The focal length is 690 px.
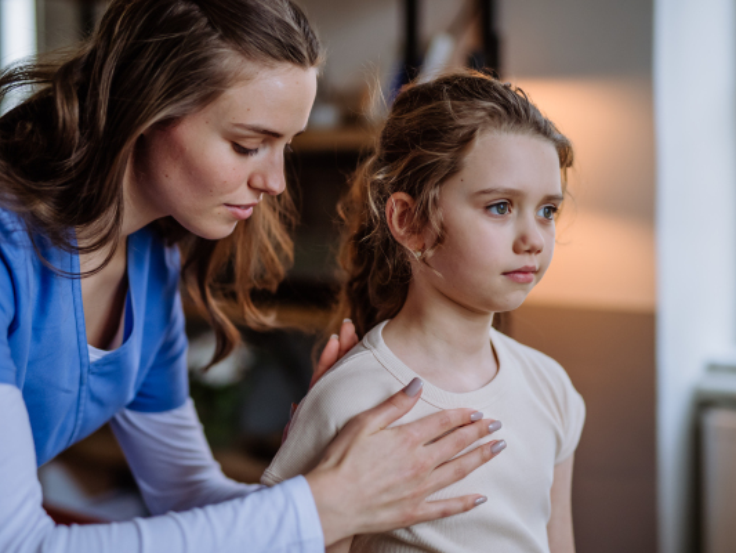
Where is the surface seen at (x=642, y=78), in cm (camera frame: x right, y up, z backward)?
(57, 41, -142)

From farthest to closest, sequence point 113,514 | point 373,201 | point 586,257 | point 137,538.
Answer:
point 113,514 → point 586,257 → point 373,201 → point 137,538

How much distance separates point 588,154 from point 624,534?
81 cm

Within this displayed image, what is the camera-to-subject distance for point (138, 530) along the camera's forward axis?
0.67 metres

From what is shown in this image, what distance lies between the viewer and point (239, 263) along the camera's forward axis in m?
1.05

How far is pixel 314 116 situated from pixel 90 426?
1.30 m

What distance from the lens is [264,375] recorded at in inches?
89.4

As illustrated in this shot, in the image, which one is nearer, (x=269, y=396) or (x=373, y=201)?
(x=373, y=201)

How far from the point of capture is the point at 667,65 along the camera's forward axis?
4.73 feet

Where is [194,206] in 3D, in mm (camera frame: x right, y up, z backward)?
(-198, 79, -783)

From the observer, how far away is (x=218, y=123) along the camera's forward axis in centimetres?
74

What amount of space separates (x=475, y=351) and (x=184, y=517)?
0.37m

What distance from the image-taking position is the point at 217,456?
2.32m

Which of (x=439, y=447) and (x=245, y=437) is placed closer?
(x=439, y=447)

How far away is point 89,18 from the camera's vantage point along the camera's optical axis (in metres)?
2.46

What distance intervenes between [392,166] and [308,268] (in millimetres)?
1355

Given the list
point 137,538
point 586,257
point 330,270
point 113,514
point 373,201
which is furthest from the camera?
point 113,514

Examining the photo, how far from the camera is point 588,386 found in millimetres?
1503

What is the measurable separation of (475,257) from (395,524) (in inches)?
11.1

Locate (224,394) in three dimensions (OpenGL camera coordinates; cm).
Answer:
(-47, -39, -225)

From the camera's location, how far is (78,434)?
3.15 feet

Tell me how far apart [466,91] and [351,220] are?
0.23 meters
